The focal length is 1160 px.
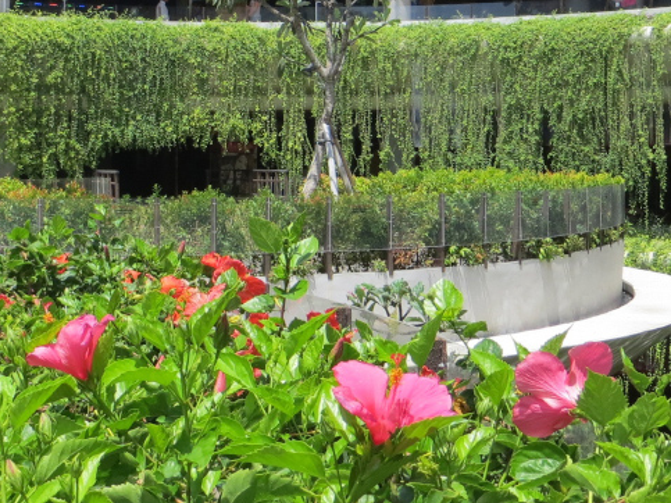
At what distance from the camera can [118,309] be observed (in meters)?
2.99

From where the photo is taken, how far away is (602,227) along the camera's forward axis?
15.6m

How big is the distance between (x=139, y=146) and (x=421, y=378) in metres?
20.9

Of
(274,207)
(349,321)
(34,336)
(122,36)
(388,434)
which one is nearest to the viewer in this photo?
(388,434)

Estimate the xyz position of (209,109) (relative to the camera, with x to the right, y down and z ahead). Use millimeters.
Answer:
(-2438, -2744, 22108)

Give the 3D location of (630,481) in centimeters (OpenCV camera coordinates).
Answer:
(35, 27, 148)

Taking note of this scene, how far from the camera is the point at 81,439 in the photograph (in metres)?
1.42

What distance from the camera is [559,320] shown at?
14.2 m

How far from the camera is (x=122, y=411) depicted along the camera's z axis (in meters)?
1.71

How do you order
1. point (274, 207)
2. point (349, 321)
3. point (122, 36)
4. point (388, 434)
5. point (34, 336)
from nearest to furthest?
point (388, 434), point (34, 336), point (349, 321), point (274, 207), point (122, 36)

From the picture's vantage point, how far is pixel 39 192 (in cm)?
1386

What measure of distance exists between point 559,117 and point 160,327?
21125 millimetres

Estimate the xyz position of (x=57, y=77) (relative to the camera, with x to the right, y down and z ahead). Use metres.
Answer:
(-5.09, -3.18, 20.69)

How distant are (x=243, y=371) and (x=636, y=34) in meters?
21.2

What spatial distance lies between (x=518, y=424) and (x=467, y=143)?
21.5m

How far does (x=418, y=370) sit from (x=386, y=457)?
42 cm

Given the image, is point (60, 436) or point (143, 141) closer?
point (60, 436)

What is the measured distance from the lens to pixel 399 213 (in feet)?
40.9

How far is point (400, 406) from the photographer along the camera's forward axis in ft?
4.41

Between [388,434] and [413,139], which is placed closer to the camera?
[388,434]

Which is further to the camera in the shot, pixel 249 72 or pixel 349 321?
pixel 249 72

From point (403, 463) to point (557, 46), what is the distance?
21.5 meters

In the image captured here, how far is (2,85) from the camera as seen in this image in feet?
66.5
